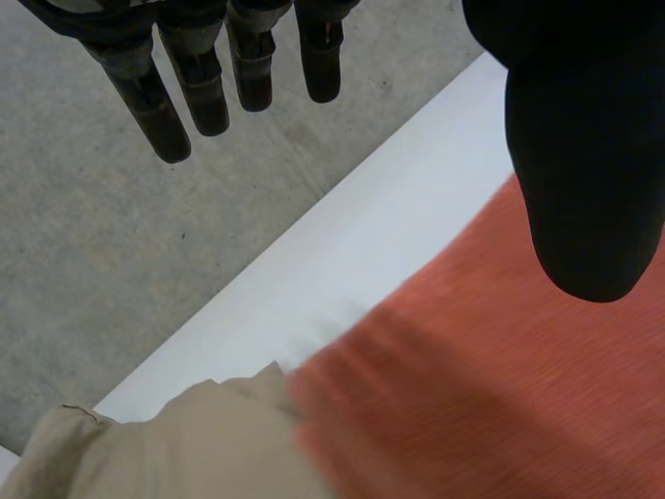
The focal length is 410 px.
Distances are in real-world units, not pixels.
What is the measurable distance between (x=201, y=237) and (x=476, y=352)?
1.568 feet

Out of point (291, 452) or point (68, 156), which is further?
point (68, 156)

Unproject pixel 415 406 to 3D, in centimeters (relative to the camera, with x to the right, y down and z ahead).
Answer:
(4.6, 8.7, 23.0)

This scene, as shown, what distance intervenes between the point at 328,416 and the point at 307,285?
8.55 inches

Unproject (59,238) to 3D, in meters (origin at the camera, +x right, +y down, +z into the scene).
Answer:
(-0.363, -0.019, 0.537)

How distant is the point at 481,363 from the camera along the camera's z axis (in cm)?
23.1

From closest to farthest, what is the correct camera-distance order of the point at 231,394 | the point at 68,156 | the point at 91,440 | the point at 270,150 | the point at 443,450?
the point at 443,450 → the point at 231,394 → the point at 91,440 → the point at 68,156 → the point at 270,150

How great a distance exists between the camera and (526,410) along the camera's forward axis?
0.198 meters

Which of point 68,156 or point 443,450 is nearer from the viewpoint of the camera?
point 443,450

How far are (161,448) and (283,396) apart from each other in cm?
8.3

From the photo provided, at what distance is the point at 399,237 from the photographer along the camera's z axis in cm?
40.2

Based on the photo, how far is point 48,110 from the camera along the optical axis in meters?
0.511

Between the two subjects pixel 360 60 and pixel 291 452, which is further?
pixel 360 60

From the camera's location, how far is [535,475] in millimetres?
174

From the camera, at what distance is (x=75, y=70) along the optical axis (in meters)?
0.516

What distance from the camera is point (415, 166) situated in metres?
0.525

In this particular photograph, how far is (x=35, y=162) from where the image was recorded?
0.513 meters

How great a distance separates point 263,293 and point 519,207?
12.44 inches

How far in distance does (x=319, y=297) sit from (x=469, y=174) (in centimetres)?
19.6

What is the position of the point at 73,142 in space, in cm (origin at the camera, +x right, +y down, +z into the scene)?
(-33.9, -14.4, 52.7)

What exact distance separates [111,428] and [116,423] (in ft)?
0.039

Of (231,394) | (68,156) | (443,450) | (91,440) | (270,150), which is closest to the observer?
(443,450)

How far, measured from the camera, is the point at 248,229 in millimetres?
643
